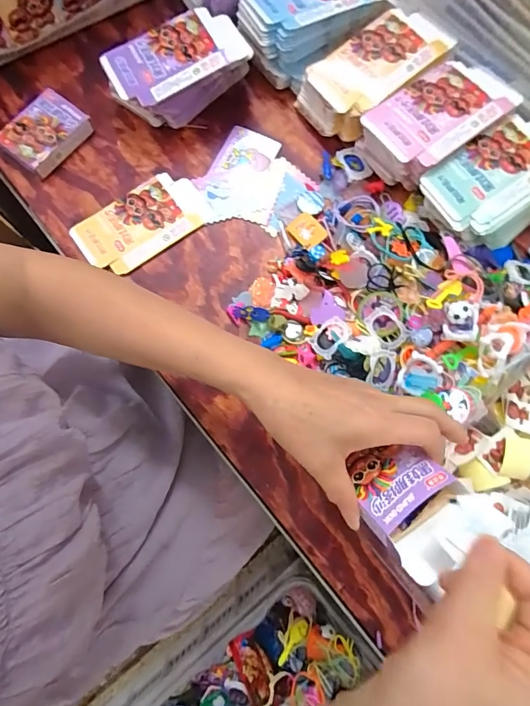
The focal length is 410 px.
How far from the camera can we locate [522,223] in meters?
0.451

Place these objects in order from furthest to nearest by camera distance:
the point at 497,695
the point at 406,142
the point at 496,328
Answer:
the point at 406,142
the point at 496,328
the point at 497,695

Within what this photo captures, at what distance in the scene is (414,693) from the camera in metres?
0.205

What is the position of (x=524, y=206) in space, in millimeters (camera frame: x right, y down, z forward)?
(272, -154, 432)

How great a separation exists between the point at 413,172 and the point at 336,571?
0.425 m

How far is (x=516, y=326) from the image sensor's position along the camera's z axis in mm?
401

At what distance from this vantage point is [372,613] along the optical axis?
0.398m

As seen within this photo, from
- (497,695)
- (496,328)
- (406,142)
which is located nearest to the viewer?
(497,695)

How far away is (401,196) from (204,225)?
235 mm

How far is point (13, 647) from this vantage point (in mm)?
204

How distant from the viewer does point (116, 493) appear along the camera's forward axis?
15.54 inches

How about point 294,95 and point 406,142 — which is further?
point 294,95

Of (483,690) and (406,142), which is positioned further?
(406,142)

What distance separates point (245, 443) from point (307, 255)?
0.219 metres

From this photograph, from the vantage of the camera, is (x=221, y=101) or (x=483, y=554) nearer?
(x=483, y=554)

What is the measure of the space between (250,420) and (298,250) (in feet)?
0.648

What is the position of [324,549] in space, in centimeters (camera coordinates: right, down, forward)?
(5.9, 19.4, 41.0)

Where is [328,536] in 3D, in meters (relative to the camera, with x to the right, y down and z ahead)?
(0.063, 0.181, 0.410)

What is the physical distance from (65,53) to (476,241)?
0.555 metres

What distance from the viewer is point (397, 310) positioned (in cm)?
42.1

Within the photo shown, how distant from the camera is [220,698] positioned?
552mm

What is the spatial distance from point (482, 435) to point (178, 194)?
412 mm

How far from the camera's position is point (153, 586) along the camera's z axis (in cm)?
43.6
